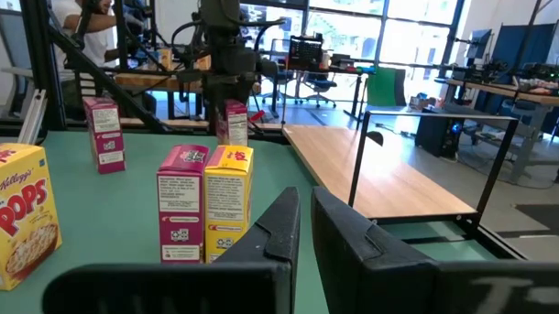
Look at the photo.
Prompt: Point column 405, row 199 closer than 70 cm to the lens?
Response: Yes.

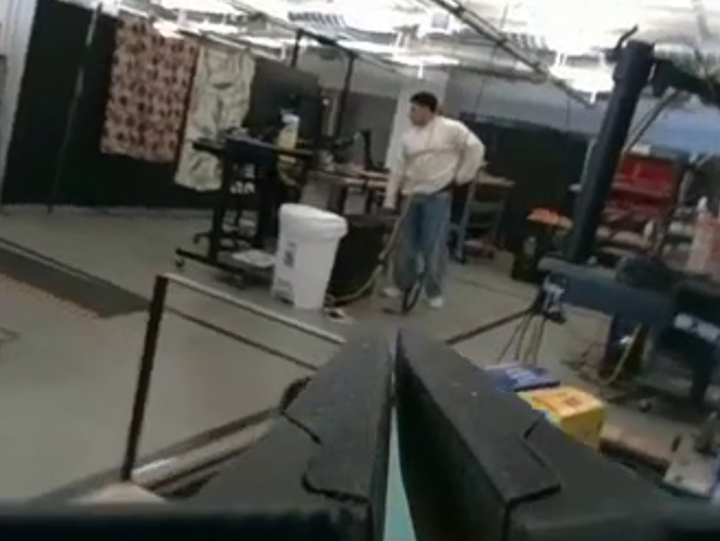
Prompt: Point column 230, row 187 closer than 210 cm to the lens?
Response: No.

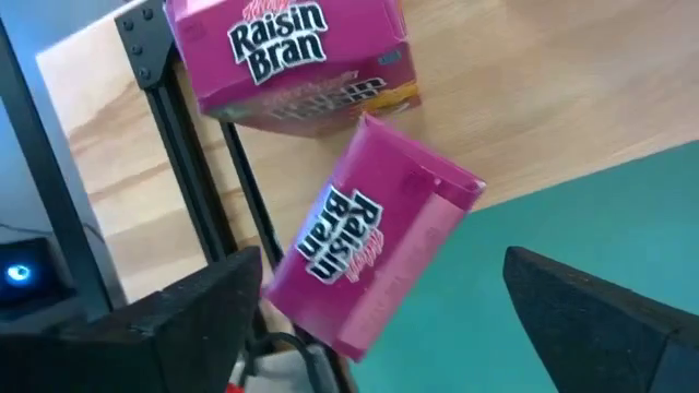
Prompt: Point column 369, row 30 closer than 8 cm to the lens?
Response: No.

